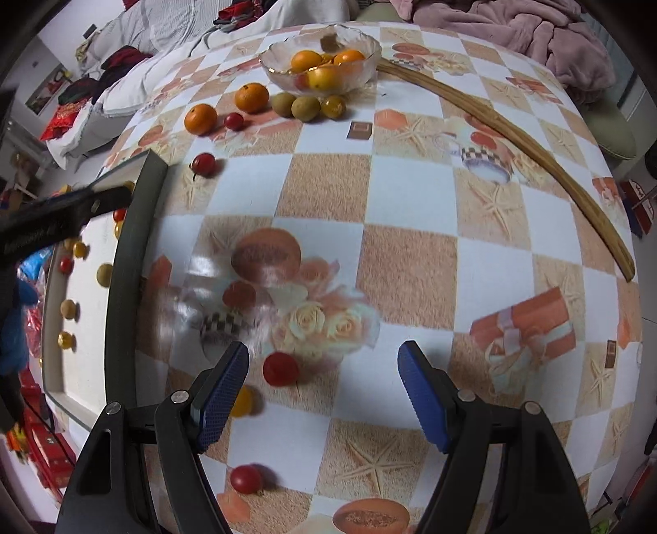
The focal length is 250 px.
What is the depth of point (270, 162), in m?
0.197
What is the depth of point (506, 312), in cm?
13.5
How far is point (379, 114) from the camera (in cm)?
19.3
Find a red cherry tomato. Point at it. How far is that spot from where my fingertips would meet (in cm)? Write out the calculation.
Where the fingertips would meet: at (324, 350), depth ≈ 12.9 cm
Red cherry tomato: at (281, 369), depth ≈ 13.8 cm
Forward = object depth − fingertip depth = 13.8 − 12.9 = 0.9 cm
Right of the fingertips ≈ -2.5 cm
Down from the fingertips ≈ 1.4 cm
Total distance = √(forward² + right² + down²) = √(0.9² + (-2.5)² + 1.4²) = 3.0 cm
